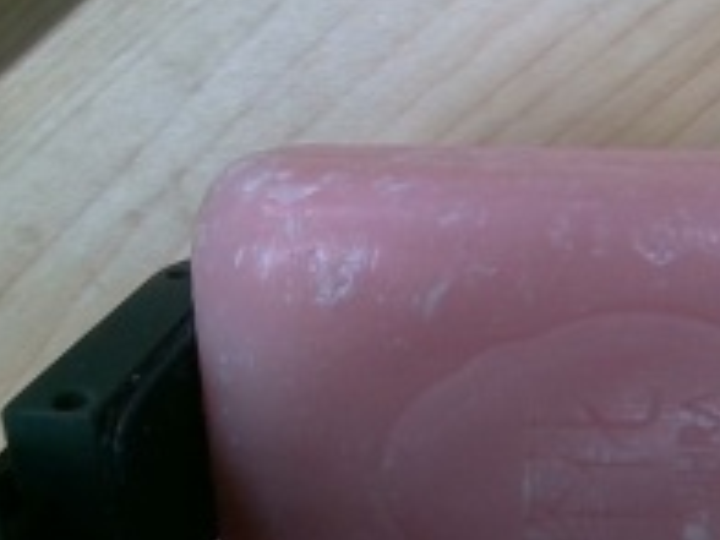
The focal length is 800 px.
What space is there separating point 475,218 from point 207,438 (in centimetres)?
3.6

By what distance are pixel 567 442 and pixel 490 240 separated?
0.064 ft

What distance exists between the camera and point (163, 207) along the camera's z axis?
0.137m

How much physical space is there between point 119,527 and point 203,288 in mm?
21

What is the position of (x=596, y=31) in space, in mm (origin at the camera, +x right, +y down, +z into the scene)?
(36, -37, 119)

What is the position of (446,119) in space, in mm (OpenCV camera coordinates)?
(14, -24, 126)

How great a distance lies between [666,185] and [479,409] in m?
0.025

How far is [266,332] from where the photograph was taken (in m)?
0.072

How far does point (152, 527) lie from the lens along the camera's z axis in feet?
0.249

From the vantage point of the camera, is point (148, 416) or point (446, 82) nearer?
point (148, 416)

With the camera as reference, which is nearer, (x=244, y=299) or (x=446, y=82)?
(x=244, y=299)

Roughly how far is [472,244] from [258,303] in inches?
0.76

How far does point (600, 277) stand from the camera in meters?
0.064

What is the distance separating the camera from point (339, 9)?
0.126 metres

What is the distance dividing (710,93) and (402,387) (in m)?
0.078

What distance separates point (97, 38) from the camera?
0.439ft

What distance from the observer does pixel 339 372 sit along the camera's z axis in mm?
71

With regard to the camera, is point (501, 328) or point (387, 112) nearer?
point (501, 328)

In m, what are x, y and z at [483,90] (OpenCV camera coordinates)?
(0.019, -0.028, 0.124)

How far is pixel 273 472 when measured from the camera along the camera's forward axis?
76 mm

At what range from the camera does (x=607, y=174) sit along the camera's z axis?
0.066m
